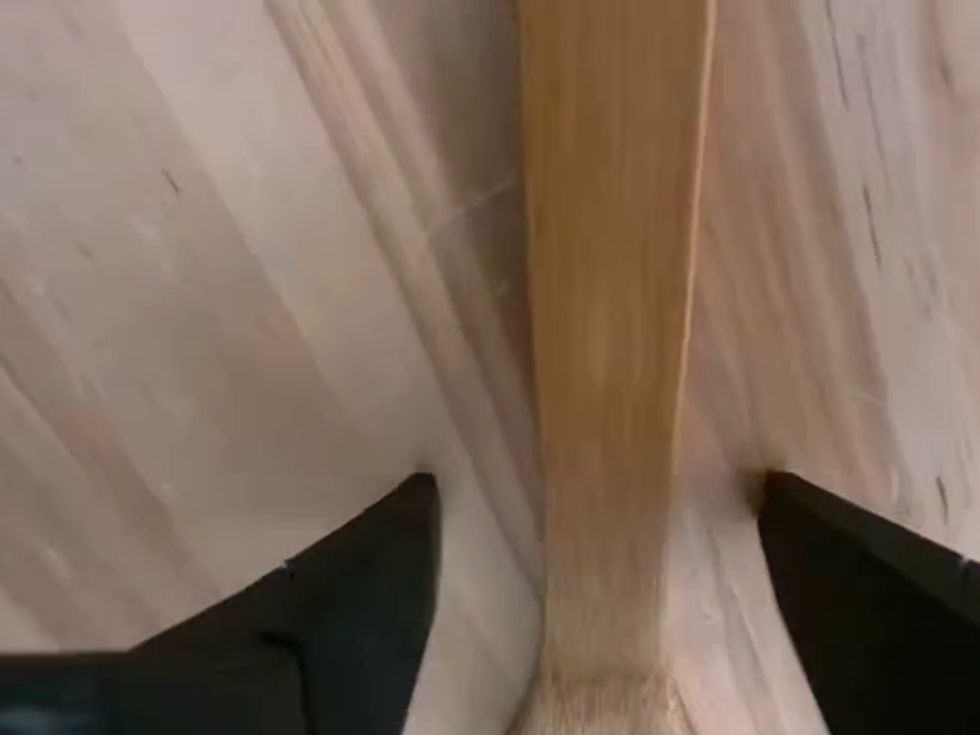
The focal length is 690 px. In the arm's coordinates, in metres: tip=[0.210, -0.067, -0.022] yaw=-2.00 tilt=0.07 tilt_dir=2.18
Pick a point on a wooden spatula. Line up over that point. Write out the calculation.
Wooden spatula: pixel (614, 54)
Where the gripper would land: (612, 498)
Gap right in the picture ~ -0.004 m
Gap up in the picture ~ 0.063 m
Picture right, in the arm's axes = (cos(yaw), sin(yaw)) = (cos(-2.00), sin(-2.00)) = (-0.416, -0.909)
Picture up, in the arm's axes = (-sin(yaw), cos(yaw)) = (0.909, -0.416)
Move = gap right * picture right + gap up * picture up = -0.004 * (-0.416, -0.909) + 0.063 * (0.909, -0.416) = (0.059, -0.023) m
New position = tip + move = (0.210, -0.067) + (0.059, -0.023) = (0.269, -0.090) m
Length of the move = sqrt(0.059**2 + (-0.023)**2) = 0.063 m
Already lined up (within 0.02 m)? 0.063 >= 0.02, so no
